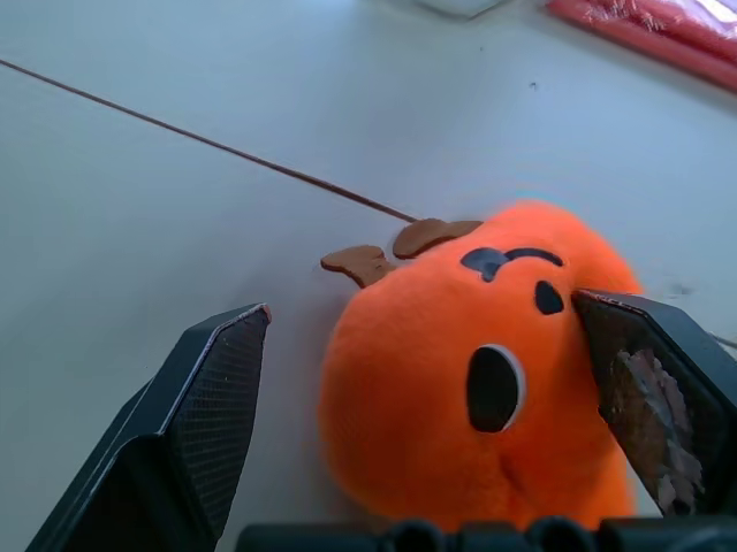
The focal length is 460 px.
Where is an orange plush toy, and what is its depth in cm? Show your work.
Pixel: (461, 357)
Endpoints: (324, 359), (590, 369)
Apparent size = √((590 − 324)² + (369 − 359)²) = 266 px
True size ≈ 5.5 cm
Distance = focal length × true size / apparent size = 460 × 5.5 / 266 = 9.5 cm
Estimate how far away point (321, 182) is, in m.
0.159
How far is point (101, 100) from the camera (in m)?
0.166
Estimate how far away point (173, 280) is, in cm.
12.6
